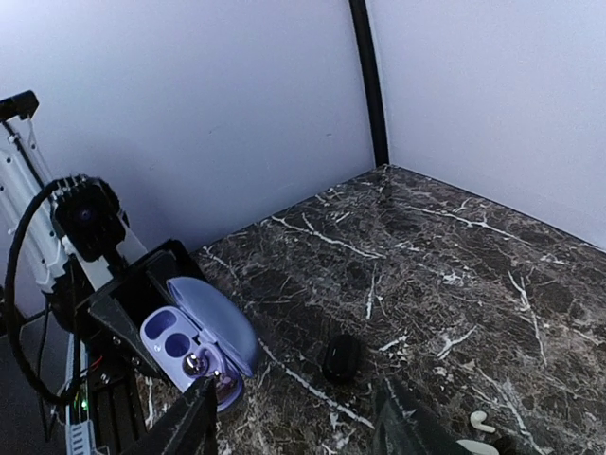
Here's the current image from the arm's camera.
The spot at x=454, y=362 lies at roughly 32 cm from the camera.
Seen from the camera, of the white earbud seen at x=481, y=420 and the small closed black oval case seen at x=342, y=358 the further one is the small closed black oval case.
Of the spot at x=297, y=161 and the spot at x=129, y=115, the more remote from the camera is the spot at x=297, y=161.
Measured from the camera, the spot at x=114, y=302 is 18 cm away.
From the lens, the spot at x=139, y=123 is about 56 cm away.
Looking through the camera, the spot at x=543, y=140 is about 44 cm away.
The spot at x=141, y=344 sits 16 cm from the camera.
